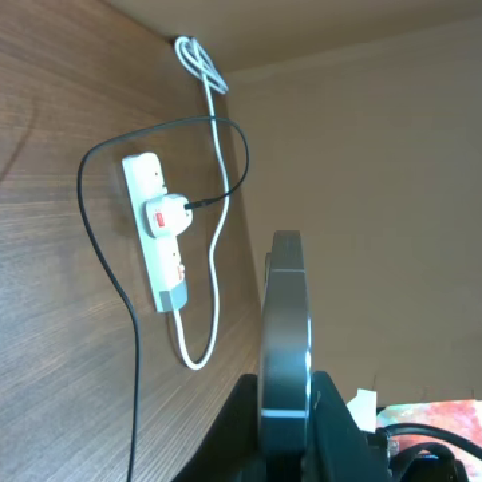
To grasp the white adapter at (162, 216), the jaws have to slide left.
Along the camera's viewing axis, the white adapter at (162, 216) is 51.1 centimeters out.
